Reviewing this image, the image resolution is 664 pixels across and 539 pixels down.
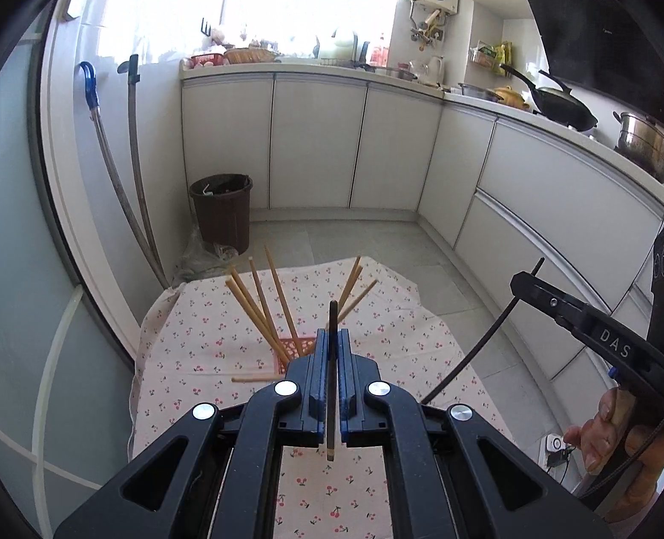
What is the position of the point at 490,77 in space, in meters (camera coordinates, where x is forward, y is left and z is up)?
(1.090, -0.998, 1.219)

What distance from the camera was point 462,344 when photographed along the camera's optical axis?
812 millimetres

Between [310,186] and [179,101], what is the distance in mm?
749

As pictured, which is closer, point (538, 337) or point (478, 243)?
point (538, 337)

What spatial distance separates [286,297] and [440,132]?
44.93 inches

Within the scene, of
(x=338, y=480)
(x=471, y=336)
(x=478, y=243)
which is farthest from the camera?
(x=478, y=243)

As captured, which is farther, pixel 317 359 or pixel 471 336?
pixel 471 336

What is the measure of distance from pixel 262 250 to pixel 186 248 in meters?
0.343

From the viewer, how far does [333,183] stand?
1230 mm

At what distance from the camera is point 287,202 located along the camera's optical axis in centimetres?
124.7

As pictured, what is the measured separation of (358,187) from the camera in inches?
50.16

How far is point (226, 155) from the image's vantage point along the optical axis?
1.023m

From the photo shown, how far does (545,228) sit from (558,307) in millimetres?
756

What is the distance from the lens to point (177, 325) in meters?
0.453

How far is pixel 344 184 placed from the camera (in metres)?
1.248

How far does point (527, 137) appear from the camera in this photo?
622 mm

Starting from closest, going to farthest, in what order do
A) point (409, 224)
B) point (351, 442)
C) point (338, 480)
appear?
1. point (351, 442)
2. point (338, 480)
3. point (409, 224)

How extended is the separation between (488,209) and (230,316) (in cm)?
96.7

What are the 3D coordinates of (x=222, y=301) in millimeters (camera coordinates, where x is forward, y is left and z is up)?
(514, 230, -66)

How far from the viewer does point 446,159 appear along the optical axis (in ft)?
3.618

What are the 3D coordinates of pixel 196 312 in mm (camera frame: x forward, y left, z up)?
(485, 280, -87)

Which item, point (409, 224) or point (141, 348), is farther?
point (409, 224)

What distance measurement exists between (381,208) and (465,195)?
1.583 ft
